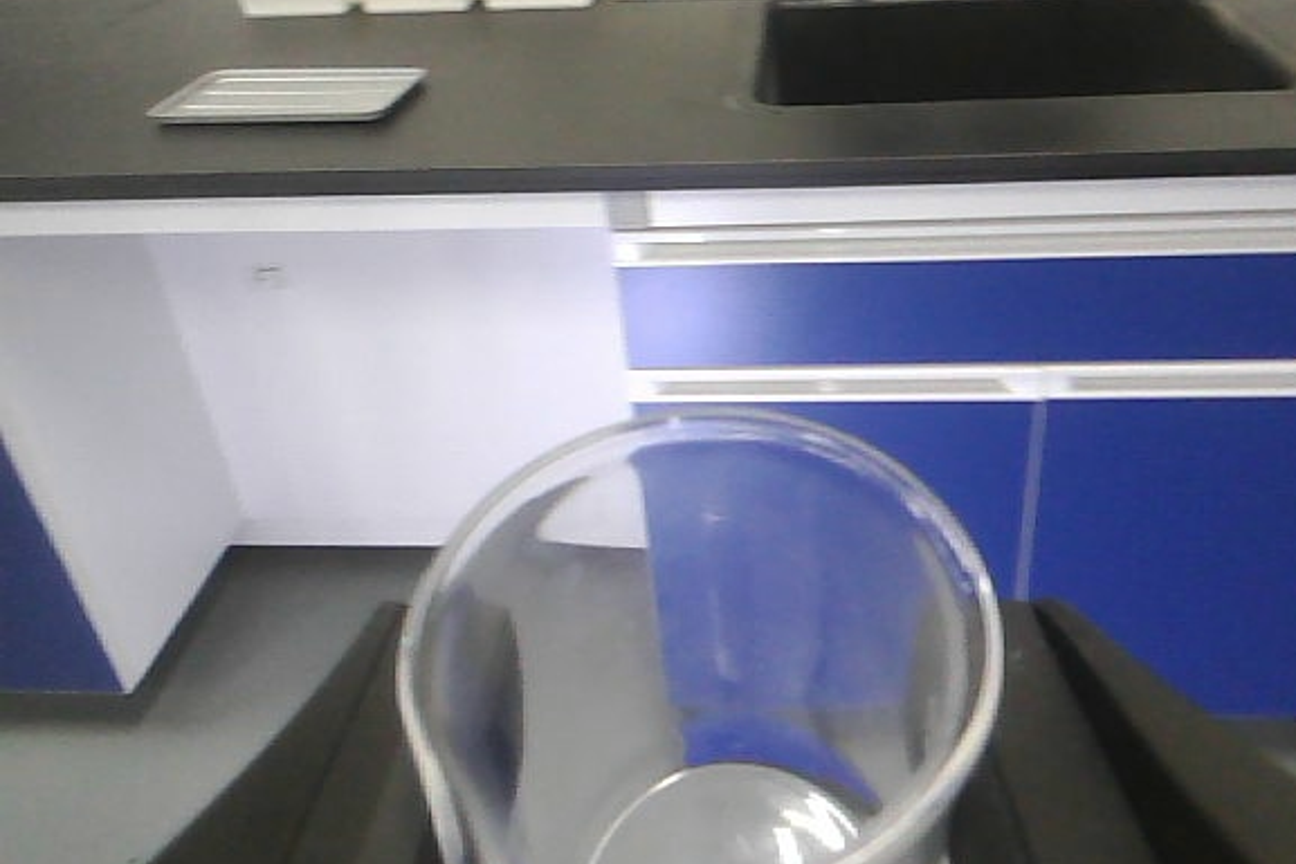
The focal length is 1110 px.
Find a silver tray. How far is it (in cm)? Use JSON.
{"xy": [248, 97], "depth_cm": 111.2}
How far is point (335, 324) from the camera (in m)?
1.442
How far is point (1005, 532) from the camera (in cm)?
111.6
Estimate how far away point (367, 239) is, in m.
1.375
